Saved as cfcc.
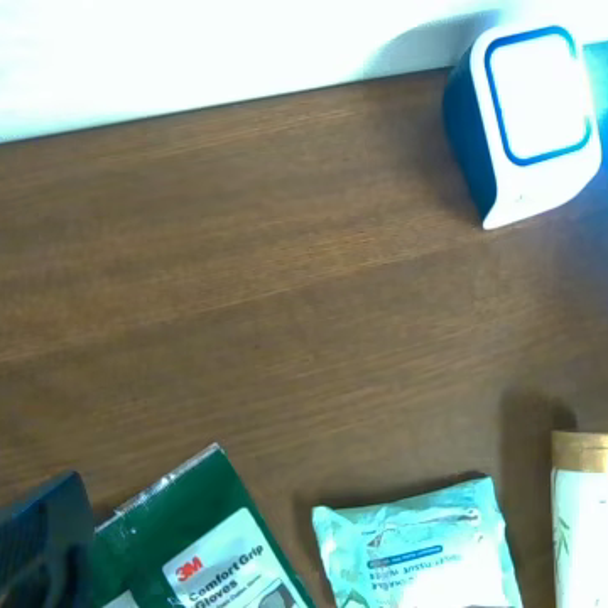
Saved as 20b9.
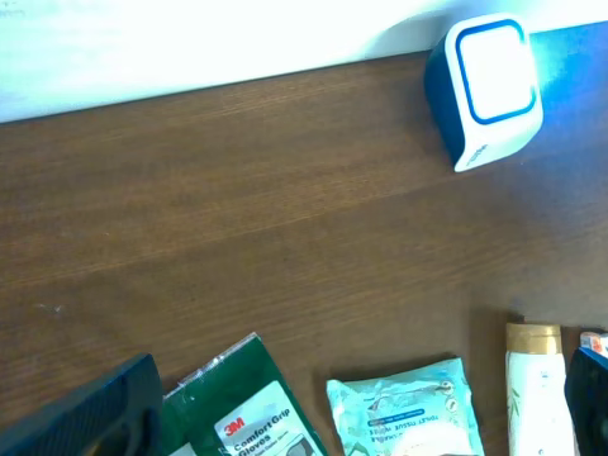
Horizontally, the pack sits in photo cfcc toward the left.
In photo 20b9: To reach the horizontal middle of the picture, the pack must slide left.
